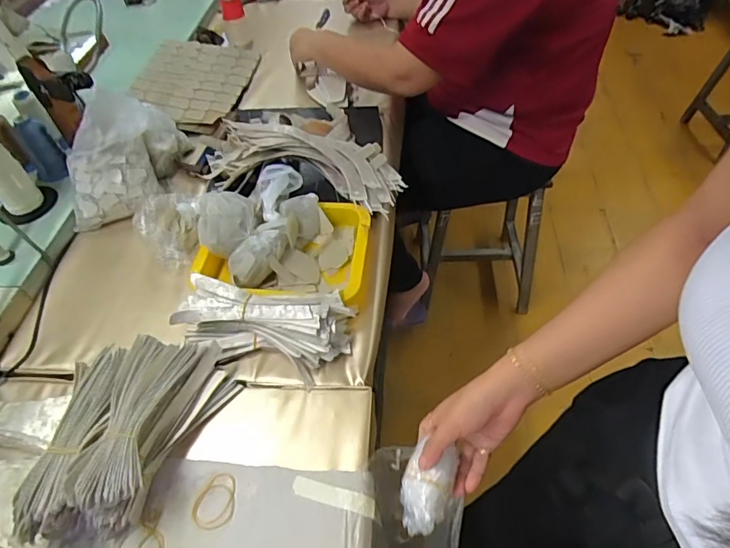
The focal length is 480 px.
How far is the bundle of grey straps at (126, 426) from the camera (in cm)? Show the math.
Opposite edges: (189, 342), (32, 543)
Real size ≈ 29.5 cm
Apparent size = sqrt((189 - 32)^2 + (543 - 342)^2) = 255 px
Depth = focal length * real size / apparent size = 480 * 29.5 / 255 = 55.5 cm
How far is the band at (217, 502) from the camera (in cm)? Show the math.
Opposite edges: (232, 475), (197, 527)
Real size ≈ 7.1 cm
Apparent size = sqrt((232 - 197)^2 + (527 - 475)^2) = 63 px
Depth = focal length * real size / apparent size = 480 * 7.1 / 63 = 54.1 cm
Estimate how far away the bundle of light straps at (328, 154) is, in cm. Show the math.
Opposite edges: (212, 156), (405, 186)
Real size ≈ 33.3 cm
Apparent size = sqrt((405 - 212)^2 + (186 - 156)^2) = 195 px
Depth = focal length * real size / apparent size = 480 * 33.3 / 195 = 82.0 cm
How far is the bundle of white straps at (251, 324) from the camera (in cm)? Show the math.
Opposite edges: (169, 320), (351, 343)
Real size ≈ 24.8 cm
Apparent size = sqrt((351 - 169)^2 + (343 - 320)^2) = 183 px
Depth = focal length * real size / apparent size = 480 * 24.8 / 183 = 65.0 cm
